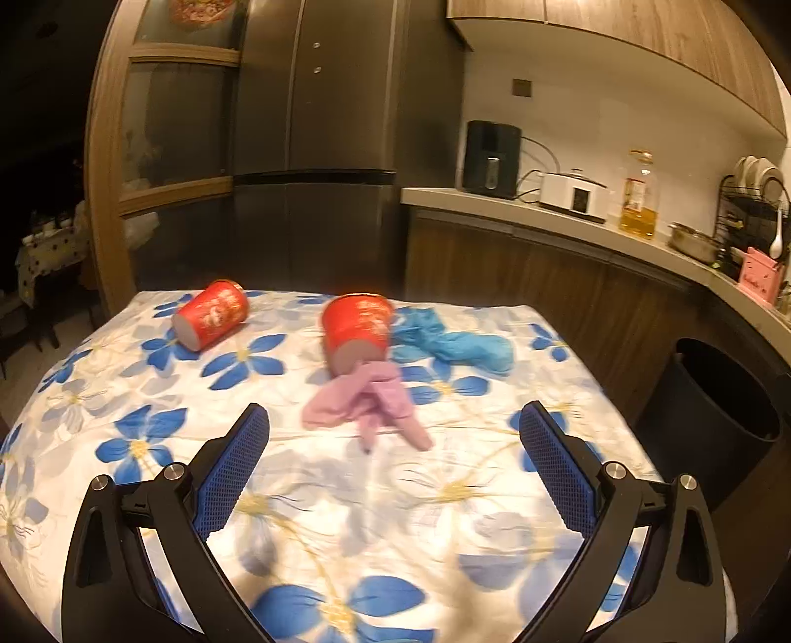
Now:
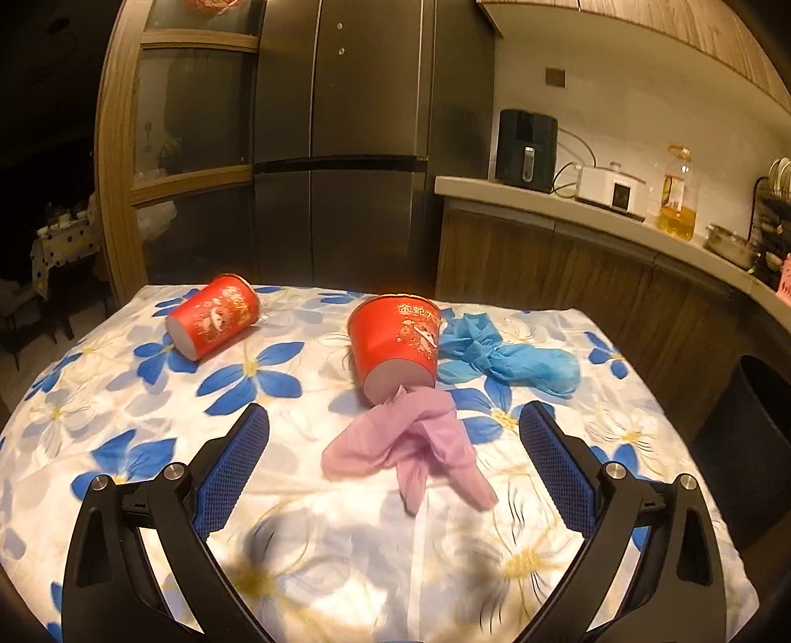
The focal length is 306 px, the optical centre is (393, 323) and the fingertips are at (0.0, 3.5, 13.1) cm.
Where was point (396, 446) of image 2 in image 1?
[356, 404]
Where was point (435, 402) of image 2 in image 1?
[384, 370]
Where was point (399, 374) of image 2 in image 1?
[357, 351]
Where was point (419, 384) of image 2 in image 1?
[374, 359]
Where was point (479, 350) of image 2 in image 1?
[426, 337]
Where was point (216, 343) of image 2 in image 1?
[215, 336]
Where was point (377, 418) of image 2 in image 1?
[342, 384]
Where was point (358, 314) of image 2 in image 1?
[328, 310]
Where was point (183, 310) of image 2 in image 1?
[187, 309]
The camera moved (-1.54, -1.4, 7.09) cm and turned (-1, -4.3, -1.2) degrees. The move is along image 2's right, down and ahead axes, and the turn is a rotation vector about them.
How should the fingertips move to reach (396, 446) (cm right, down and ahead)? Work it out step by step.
Match in image 1: (356, 404)
Lens distortion: too large to triangulate
Depth ≈ 17.8 cm
Right of the camera ≈ 0.2 cm
Down from the camera ≈ 7.6 cm
From the fingertips = (right, down, depth) - fingertips = (0.2, 7.6, 17.8) - (0.0, 3.5, 13.1) = (0.2, 4.1, 4.7) cm
Between the fingers? no
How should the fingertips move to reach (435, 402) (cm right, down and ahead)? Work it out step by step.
Match in image 1: (384, 370)
Lens distortion: too large to triangulate
Depth ≈ 18.7 cm
Right of the camera ≈ 2.6 cm
Down from the camera ≈ 5.0 cm
From the fingertips = (right, down, depth) - fingertips = (2.6, 5.0, 18.7) - (0.0, 3.5, 13.1) = (2.6, 1.5, 5.6) cm
Between the fingers? no
